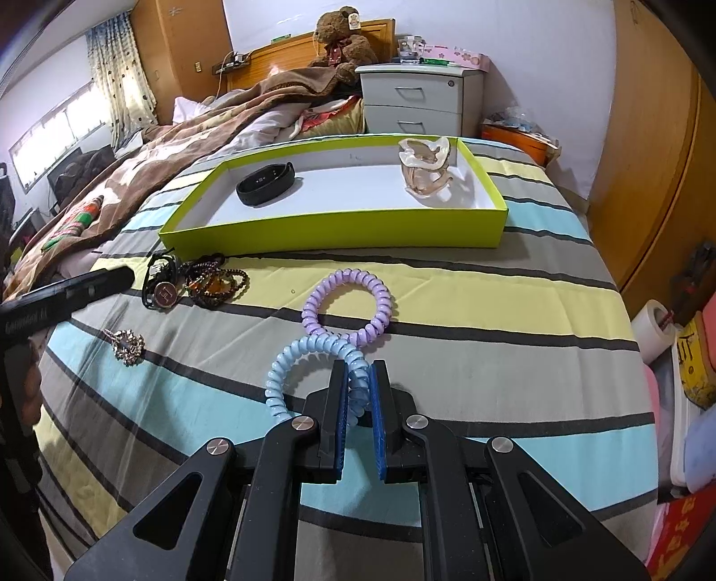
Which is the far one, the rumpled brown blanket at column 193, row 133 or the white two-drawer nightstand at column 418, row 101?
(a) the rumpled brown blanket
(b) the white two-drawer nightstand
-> a
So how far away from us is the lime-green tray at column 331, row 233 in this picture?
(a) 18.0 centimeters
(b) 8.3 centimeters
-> a
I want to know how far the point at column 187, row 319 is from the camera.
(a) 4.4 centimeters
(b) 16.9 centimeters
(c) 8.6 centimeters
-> b
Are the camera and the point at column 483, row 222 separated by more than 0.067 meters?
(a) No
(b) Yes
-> b
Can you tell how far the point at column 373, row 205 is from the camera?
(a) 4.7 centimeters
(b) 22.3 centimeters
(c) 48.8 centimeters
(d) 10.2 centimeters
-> b
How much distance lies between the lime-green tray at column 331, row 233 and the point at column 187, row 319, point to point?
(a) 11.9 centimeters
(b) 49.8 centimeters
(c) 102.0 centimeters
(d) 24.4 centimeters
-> a
